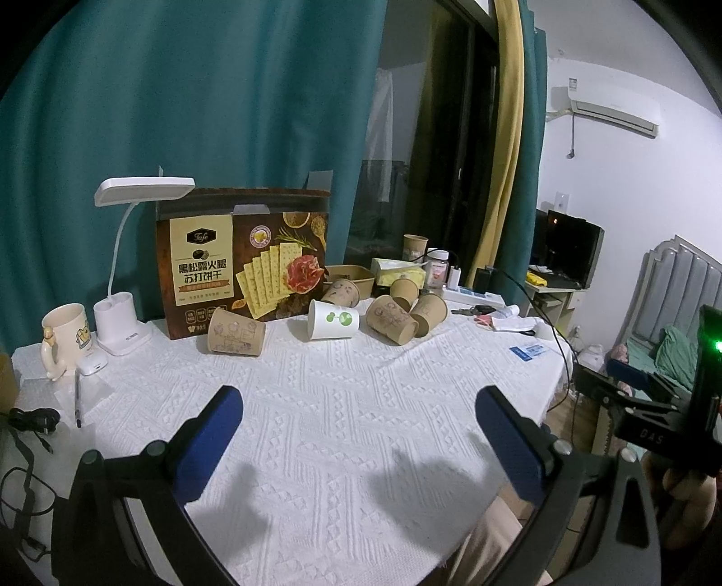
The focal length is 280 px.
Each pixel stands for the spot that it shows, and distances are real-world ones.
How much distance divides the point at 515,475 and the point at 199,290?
49.1 centimetres

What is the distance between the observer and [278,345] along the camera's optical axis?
0.47m

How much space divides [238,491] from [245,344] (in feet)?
0.77

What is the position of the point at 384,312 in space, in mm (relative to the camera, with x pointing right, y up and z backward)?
(49, -10, -517)

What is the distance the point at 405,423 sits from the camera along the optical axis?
339 millimetres

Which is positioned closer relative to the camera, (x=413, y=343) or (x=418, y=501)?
(x=418, y=501)

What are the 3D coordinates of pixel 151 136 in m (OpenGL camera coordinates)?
(-0.380, 0.316, -0.329)

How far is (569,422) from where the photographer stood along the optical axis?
49.51 inches

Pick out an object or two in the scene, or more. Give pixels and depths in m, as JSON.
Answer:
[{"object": "counter", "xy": [361, 406], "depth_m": 0.361}, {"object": "cracker box", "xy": [244, 262], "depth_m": 0.460}, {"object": "seventh brown cup", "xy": [414, 247], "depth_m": 0.799}]

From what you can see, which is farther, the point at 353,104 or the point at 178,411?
the point at 353,104

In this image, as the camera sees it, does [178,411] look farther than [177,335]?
No

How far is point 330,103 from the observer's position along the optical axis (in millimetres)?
491

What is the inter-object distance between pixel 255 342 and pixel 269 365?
43mm

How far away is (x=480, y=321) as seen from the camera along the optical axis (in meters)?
0.64

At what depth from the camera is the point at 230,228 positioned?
16.55 inches

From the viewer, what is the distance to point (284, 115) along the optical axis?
493mm

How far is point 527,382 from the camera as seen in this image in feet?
1.42

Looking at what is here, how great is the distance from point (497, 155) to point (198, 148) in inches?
44.01
